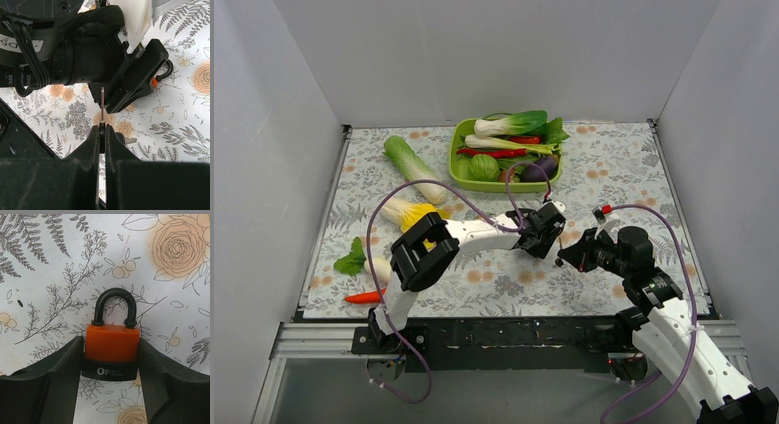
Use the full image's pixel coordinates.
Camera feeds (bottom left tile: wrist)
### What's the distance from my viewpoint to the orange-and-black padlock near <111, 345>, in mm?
129 millimetres or so.

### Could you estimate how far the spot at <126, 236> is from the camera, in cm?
12.5 centimetres or so.

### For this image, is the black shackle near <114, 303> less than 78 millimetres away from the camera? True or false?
false

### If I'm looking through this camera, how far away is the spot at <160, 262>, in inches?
Close to 5.1 inches.

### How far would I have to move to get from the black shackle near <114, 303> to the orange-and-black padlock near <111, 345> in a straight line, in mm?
It comes to 35 millimetres.

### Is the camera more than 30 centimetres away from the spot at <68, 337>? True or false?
false

